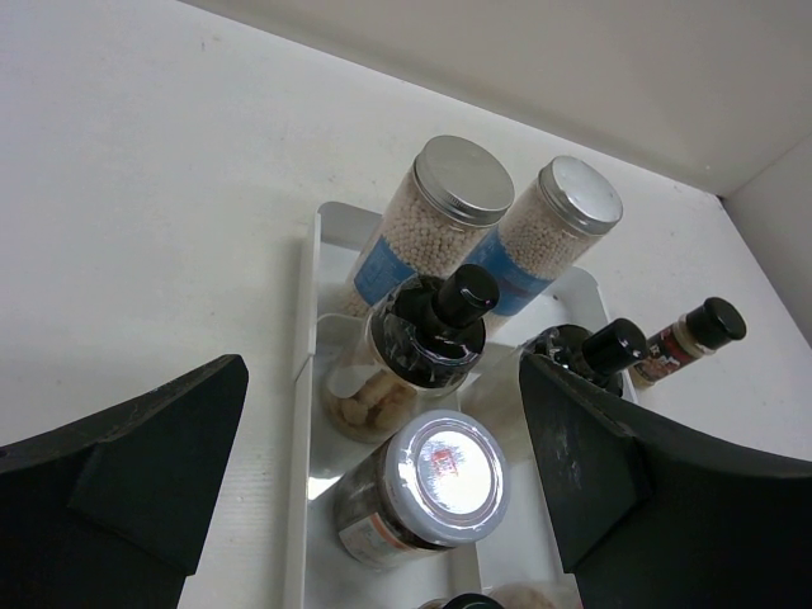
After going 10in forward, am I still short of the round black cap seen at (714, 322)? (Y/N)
N.
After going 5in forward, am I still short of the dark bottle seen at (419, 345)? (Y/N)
N.
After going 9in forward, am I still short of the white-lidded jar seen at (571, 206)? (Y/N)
N.
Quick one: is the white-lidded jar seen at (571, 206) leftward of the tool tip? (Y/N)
N.
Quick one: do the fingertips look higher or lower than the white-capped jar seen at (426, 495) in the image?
Higher.
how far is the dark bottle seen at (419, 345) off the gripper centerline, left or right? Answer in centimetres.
Right 1.6cm.
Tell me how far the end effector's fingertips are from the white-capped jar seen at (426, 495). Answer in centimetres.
9.4cm.
